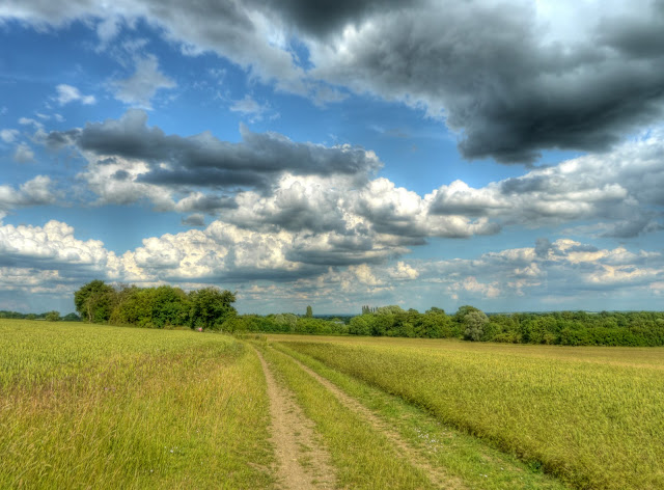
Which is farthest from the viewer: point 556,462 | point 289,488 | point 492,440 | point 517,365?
point 517,365

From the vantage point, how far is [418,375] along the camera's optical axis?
2203cm

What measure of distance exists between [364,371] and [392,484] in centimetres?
1808

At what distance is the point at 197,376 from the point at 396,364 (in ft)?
48.0

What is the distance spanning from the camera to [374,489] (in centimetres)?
764

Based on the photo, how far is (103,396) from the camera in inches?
439

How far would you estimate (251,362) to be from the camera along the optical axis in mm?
28859

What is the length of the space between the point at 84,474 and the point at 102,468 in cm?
33

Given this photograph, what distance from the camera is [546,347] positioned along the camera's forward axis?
66.7 meters

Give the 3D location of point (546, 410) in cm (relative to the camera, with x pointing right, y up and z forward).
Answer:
(771, -596, 1344)

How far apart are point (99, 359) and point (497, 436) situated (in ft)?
57.5

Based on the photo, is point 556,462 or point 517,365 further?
point 517,365

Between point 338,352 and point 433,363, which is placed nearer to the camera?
point 433,363

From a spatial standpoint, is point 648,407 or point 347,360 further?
point 347,360

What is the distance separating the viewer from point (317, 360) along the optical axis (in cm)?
3647

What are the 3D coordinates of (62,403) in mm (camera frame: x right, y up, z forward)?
(-6813, -4004, 9445)

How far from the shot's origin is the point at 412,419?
14297mm

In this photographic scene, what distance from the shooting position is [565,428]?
11578 millimetres

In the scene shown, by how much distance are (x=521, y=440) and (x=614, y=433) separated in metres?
2.80

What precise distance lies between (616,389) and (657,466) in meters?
8.87

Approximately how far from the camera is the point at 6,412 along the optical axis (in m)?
7.99

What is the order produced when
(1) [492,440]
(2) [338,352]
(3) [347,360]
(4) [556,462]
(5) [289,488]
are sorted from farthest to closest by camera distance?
(2) [338,352] → (3) [347,360] → (1) [492,440] → (4) [556,462] → (5) [289,488]

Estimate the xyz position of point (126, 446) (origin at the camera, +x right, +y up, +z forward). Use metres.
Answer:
(-4.39, -4.30, 7.96)
